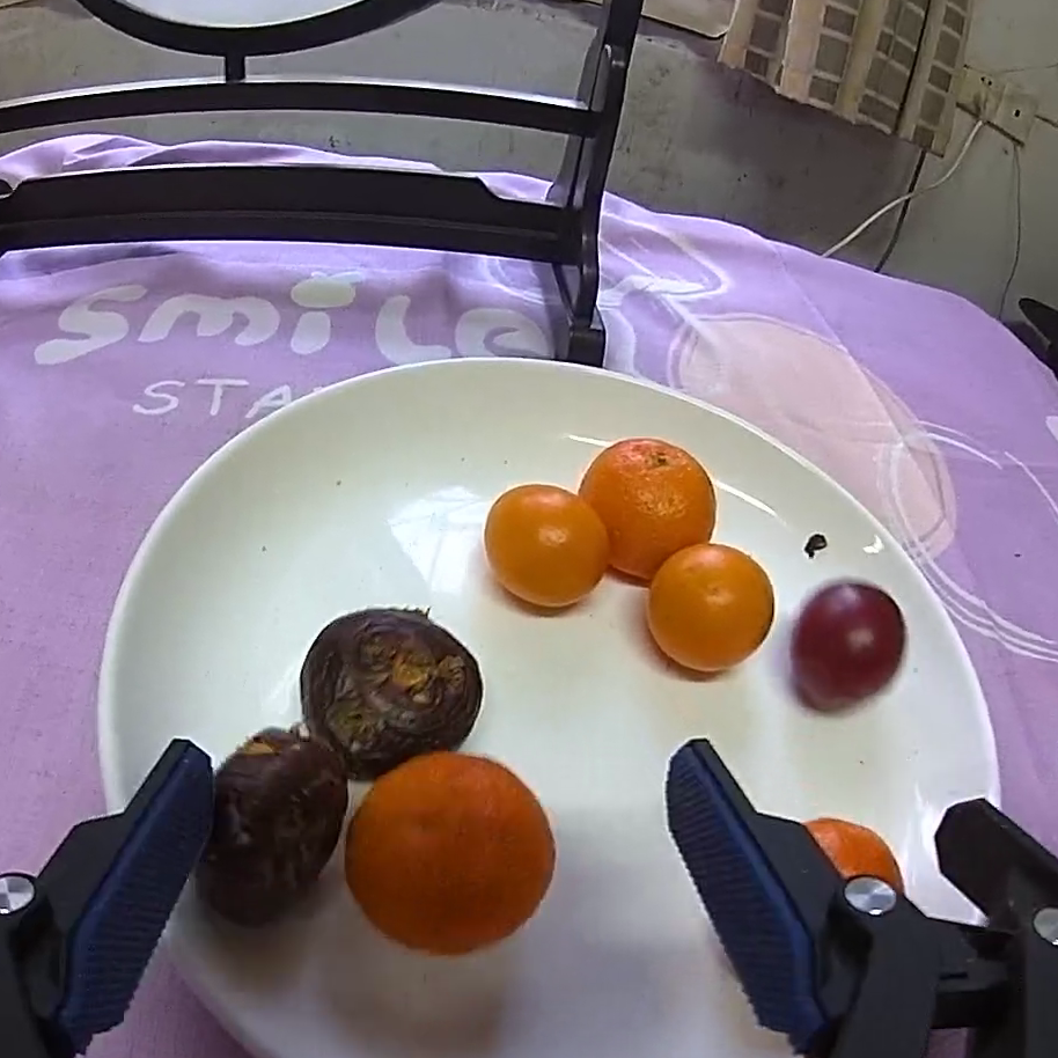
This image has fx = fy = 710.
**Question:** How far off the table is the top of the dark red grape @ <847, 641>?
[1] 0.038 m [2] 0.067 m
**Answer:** 1

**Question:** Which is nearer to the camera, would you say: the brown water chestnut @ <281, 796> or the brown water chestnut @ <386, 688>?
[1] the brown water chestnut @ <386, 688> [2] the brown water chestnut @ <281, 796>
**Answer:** 2

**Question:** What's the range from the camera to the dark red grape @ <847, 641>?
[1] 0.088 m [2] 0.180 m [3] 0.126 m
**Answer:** 2

